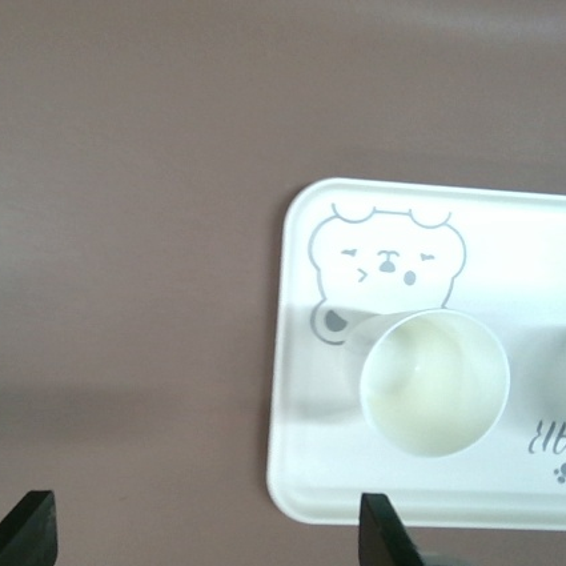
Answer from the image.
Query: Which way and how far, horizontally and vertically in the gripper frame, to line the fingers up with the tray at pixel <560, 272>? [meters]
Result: Right 0.223 meters and up 0.082 meters
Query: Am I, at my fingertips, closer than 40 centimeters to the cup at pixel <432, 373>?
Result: Yep
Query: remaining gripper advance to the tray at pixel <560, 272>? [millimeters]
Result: 185 millimeters
